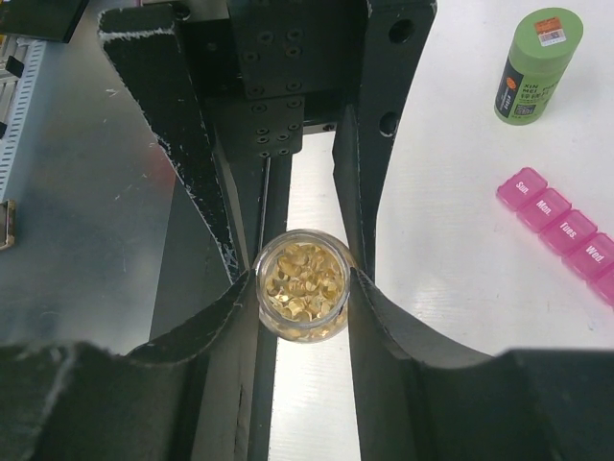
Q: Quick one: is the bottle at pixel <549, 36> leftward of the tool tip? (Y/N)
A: N
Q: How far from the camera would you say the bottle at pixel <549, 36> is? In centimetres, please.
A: about 30.3 cm
